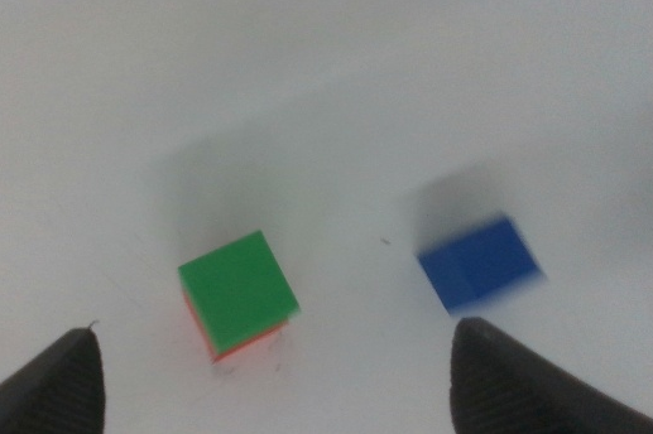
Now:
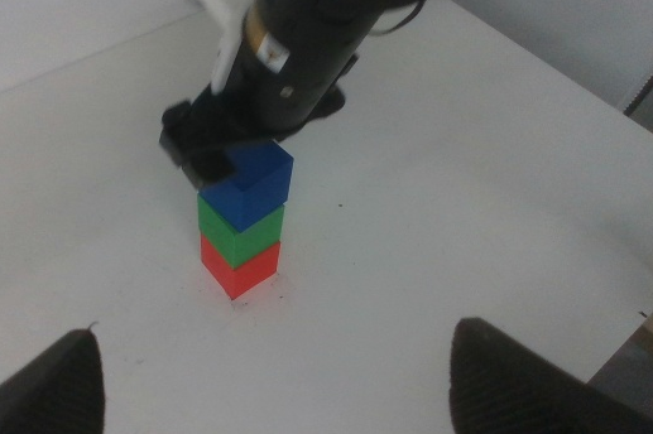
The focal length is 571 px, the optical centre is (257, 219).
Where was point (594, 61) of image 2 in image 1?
out of view
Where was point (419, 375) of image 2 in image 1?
out of view
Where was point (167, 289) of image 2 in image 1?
[131, 331]
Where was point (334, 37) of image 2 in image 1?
moved
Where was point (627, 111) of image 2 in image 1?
out of view
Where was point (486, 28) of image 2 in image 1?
out of view
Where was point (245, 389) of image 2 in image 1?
out of view
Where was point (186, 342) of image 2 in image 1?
[142, 416]
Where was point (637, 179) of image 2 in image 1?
out of view
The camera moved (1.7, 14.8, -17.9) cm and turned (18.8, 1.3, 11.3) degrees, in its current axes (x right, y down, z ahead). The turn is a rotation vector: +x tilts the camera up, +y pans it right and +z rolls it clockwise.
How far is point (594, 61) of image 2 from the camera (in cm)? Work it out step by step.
In image 1: out of view, so can't triangulate
Estimated depth ≈ 78.7 cm
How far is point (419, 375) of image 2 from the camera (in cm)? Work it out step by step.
In image 1: out of view, so can't triangulate
Estimated depth ≈ 48.3 cm
